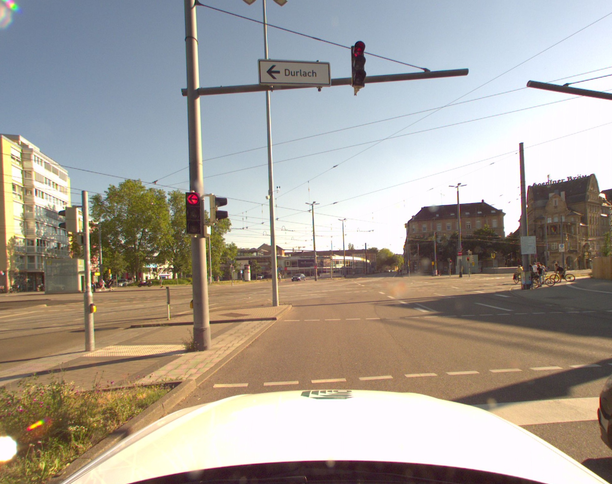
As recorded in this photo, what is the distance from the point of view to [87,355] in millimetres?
6536

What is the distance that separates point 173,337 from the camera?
800 cm

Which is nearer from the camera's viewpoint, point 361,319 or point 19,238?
point 361,319

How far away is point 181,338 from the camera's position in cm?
776

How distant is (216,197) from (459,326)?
724 centimetres

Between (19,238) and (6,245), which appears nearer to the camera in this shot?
(6,245)

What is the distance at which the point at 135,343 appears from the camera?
7517mm

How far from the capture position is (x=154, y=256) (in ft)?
229

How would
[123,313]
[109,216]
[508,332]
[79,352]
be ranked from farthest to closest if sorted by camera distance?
[109,216], [123,313], [508,332], [79,352]

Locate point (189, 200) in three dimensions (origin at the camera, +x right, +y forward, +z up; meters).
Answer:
(-2.24, 6.29, 0.79)

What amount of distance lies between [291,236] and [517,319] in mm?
23764

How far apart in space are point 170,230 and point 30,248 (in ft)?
68.0

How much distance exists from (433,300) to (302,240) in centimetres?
2177

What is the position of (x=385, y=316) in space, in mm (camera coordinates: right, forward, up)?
(2901, 10887, -2640)

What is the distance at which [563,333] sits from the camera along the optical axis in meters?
7.03

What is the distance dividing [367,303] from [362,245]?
34.6m

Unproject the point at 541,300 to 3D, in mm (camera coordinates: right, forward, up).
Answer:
(11907, 14798, -2894)

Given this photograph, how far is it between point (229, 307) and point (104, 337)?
665 centimetres

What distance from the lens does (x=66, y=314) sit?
15.0 m

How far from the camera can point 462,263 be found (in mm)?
67085

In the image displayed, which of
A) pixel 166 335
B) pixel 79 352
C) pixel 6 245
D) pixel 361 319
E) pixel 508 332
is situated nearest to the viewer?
pixel 79 352

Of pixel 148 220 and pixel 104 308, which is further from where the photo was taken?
pixel 148 220

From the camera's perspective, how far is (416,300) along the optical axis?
52.3ft
